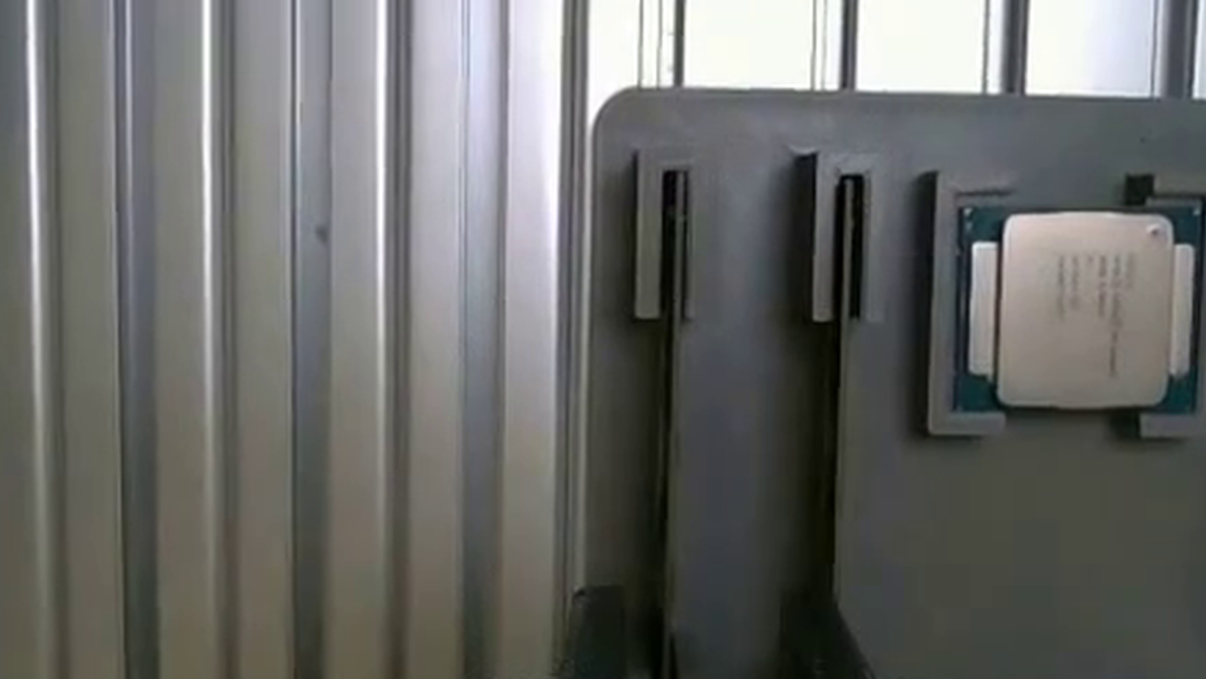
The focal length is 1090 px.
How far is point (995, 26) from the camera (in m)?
0.250
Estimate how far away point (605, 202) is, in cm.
24.4
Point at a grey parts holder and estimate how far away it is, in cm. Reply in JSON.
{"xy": [1042, 567], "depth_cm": 24.8}
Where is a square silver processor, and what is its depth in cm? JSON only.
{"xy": [1078, 334], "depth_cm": 23.1}
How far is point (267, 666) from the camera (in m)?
0.253
